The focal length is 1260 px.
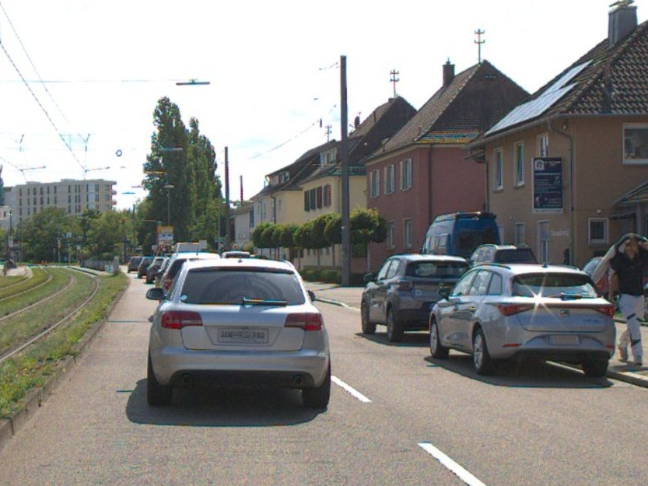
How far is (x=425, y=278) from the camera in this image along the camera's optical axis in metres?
23.4

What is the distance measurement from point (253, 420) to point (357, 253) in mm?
65697

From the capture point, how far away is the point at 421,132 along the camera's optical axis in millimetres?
64079

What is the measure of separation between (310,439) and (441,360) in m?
8.91

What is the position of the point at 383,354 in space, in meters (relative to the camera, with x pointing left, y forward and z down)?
(-0.94, 20.02, 1.69)

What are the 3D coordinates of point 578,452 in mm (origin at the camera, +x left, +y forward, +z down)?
(-2027, 10258, 1601)

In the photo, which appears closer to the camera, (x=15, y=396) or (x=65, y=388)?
(x=15, y=396)

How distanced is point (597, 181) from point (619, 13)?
788 centimetres

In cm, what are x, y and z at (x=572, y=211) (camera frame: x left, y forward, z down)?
(-801, 4166, -95)

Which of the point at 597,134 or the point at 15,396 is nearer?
the point at 15,396

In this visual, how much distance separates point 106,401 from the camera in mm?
12944

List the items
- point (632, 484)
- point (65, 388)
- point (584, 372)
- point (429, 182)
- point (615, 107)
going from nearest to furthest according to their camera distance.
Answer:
point (632, 484), point (65, 388), point (584, 372), point (615, 107), point (429, 182)

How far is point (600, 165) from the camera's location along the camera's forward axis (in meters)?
41.6

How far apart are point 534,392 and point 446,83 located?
58.4m

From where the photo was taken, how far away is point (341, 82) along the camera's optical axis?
206 feet

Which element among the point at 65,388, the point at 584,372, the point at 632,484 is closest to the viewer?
the point at 632,484

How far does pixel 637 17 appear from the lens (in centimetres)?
4633

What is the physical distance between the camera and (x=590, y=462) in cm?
988

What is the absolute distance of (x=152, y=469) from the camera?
887 centimetres

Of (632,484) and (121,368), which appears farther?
(121,368)

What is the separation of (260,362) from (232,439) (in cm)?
118

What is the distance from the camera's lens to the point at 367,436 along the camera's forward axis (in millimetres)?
10821

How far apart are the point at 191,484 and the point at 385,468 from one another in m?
1.64
